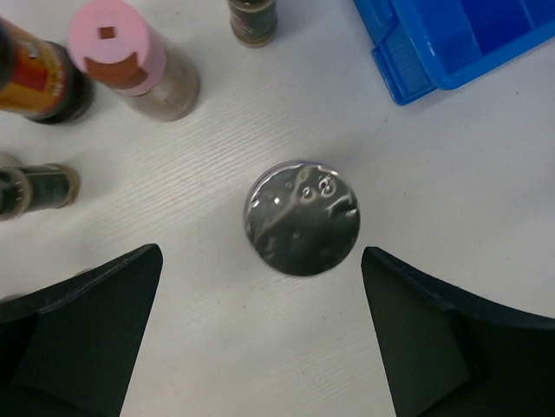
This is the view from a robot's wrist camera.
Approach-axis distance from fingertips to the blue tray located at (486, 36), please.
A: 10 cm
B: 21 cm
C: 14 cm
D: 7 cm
B

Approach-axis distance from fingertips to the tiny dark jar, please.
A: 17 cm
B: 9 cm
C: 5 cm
B

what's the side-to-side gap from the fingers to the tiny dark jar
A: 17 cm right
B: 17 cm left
B

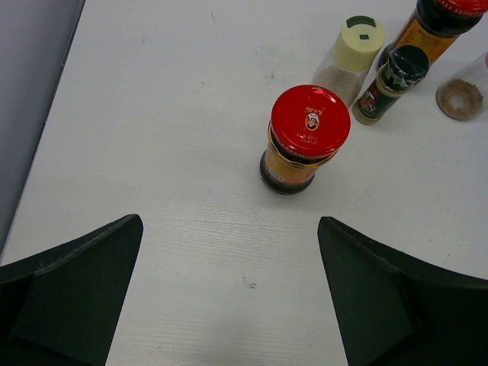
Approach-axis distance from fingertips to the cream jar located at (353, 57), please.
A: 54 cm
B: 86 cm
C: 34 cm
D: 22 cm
D

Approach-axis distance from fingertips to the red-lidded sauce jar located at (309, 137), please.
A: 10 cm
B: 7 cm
A

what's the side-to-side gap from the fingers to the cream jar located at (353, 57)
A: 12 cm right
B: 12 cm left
A

